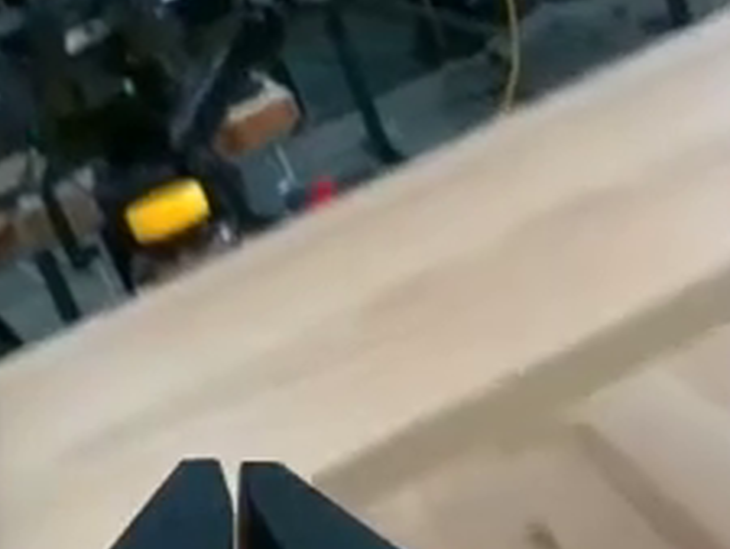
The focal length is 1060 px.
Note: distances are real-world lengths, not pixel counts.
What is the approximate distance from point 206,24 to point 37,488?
0.380 m

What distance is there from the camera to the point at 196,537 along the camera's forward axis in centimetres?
8.3

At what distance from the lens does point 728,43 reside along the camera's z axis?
0.402m

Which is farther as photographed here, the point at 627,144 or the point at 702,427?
the point at 702,427

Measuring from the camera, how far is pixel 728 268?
23.6 cm

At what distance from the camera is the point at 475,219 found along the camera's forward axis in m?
0.324

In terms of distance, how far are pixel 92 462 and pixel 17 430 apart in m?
0.053

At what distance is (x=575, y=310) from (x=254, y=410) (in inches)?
3.00

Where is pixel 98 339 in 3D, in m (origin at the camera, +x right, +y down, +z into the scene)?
(-0.092, 0.022, 0.358)

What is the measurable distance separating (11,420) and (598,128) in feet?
0.689

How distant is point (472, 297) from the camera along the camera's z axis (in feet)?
0.889

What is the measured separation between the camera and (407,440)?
0.714ft

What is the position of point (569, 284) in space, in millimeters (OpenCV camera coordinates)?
(45, 3, 256)

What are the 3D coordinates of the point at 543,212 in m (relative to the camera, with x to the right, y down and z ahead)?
(0.047, -0.016, 0.308)

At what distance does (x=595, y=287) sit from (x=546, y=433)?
0.255 m

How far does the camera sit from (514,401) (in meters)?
0.223

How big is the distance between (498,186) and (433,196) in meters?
0.026

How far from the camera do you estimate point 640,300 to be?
0.773 ft

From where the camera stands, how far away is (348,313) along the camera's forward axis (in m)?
0.290
